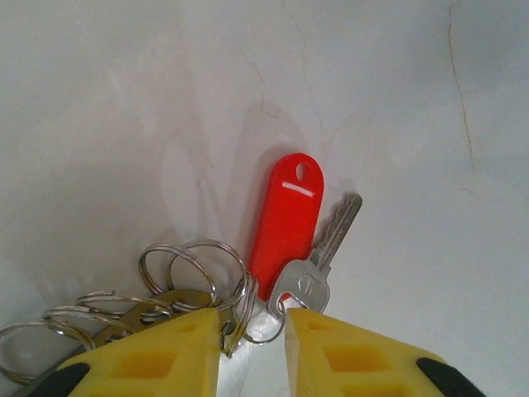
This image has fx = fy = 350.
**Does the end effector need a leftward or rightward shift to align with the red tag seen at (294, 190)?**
right

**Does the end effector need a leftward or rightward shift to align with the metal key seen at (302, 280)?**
right

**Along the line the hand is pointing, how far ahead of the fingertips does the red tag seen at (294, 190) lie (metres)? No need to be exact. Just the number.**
0.03

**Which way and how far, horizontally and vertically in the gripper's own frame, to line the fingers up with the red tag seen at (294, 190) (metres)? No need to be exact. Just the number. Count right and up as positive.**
(0.01, 0.03)

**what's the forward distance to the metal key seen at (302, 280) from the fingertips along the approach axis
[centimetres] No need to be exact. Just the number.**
2

